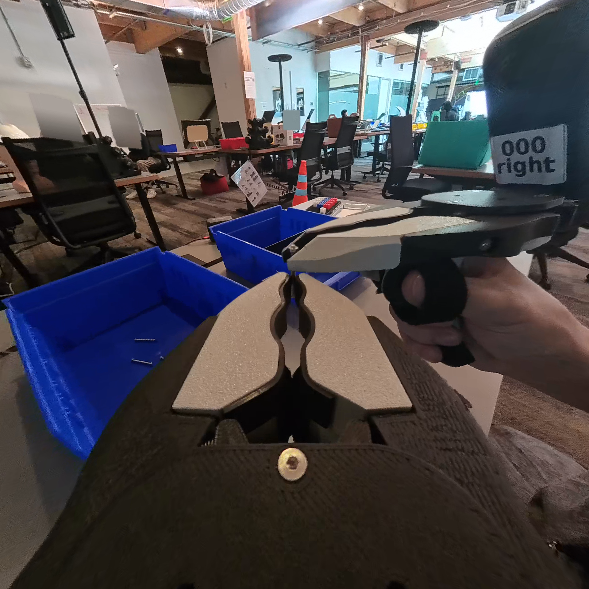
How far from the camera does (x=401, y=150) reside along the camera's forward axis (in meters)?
2.197

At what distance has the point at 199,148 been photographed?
13.240ft

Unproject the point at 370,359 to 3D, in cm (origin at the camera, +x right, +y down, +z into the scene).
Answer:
(2.4, 2.0, 7.7)

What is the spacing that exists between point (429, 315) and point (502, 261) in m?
0.060

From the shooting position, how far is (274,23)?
448.0 cm

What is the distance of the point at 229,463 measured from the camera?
5.0 centimetres

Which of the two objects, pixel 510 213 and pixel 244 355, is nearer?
pixel 244 355

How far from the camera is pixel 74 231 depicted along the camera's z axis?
1708 millimetres

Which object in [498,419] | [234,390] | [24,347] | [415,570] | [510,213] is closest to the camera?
[415,570]

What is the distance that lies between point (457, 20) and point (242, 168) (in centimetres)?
591.6

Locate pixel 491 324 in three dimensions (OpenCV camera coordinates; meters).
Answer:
(0.113, 0.017, 0.141)

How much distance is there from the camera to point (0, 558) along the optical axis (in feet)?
0.649

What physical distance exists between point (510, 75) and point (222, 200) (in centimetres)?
441.5

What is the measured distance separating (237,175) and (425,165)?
188.6 centimetres

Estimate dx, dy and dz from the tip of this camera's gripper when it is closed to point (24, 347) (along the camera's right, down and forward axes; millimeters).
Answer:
(-278, 65, 111)

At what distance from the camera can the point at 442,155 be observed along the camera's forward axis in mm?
1728

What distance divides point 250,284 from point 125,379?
0.881 ft

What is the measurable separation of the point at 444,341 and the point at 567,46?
15.0 centimetres

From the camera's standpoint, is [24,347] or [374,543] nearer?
[374,543]

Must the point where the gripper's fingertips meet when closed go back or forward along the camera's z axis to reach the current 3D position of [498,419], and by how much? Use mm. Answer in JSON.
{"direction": "forward", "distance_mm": 838}

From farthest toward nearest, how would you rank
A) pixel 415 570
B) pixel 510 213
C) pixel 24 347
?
pixel 24 347 > pixel 510 213 > pixel 415 570

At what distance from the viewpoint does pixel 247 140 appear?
286.6cm

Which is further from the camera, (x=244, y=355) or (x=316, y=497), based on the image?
(x=244, y=355)

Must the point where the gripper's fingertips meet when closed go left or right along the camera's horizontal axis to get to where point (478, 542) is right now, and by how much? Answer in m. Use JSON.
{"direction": "right", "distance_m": 0.030}

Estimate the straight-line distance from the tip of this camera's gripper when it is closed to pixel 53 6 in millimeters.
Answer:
3046

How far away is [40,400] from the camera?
19.6 cm

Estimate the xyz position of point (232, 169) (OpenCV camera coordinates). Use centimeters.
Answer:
(-121.7, -243.7, 481.8)
